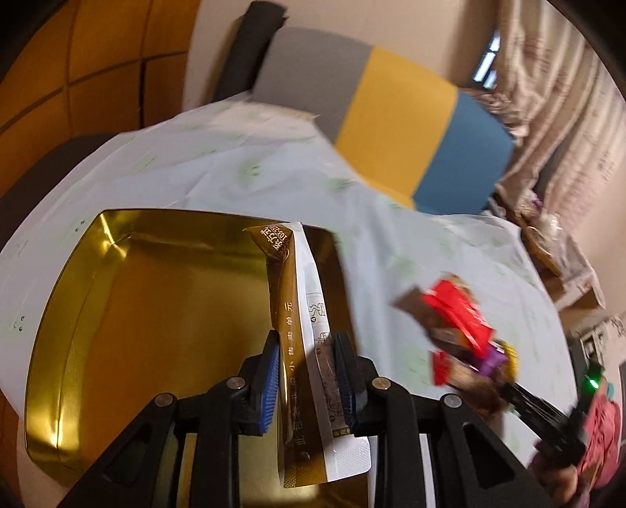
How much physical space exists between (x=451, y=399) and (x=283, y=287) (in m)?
0.093

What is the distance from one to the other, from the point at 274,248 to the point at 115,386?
0.632 feet

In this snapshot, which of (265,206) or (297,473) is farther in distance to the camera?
(265,206)

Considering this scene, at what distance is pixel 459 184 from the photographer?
830 millimetres

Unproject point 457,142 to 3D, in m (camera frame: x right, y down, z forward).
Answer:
(0.604, -0.524, 0.721)

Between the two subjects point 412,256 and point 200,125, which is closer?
point 412,256

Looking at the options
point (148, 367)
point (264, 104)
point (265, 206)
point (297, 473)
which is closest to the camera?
point (297, 473)

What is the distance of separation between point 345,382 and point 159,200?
12.92 inches

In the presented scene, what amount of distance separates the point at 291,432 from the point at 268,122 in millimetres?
653

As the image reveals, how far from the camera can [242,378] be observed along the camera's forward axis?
8.2 cm

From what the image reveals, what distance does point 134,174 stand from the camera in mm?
300

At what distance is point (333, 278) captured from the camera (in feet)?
0.750

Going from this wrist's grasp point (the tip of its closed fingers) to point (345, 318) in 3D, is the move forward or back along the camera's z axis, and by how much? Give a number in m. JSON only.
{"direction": "forward", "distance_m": 0.067}

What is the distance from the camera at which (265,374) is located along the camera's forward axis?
8.6 centimetres

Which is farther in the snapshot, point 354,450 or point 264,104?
point 264,104

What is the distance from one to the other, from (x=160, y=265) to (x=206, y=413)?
0.219m

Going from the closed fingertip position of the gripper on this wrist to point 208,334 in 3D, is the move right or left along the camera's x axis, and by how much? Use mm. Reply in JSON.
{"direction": "left", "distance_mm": 91}

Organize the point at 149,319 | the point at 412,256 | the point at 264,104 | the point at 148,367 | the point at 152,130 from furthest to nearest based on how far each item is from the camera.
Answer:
the point at 264,104, the point at 152,130, the point at 412,256, the point at 149,319, the point at 148,367

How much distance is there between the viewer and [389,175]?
2.862ft

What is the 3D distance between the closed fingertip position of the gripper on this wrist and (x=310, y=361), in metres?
0.026

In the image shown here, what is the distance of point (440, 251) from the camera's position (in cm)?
39.5

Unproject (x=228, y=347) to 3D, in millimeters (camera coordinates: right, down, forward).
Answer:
(-72, 68, 203)

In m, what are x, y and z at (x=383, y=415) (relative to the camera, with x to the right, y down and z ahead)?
(0.025, 0.047, 0.066)

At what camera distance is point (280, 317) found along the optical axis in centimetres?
11.5

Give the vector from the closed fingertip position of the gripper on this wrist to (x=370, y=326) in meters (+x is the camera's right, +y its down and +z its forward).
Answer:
(0.070, 0.024, 0.124)

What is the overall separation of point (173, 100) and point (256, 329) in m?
1.323

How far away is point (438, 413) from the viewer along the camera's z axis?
63 mm
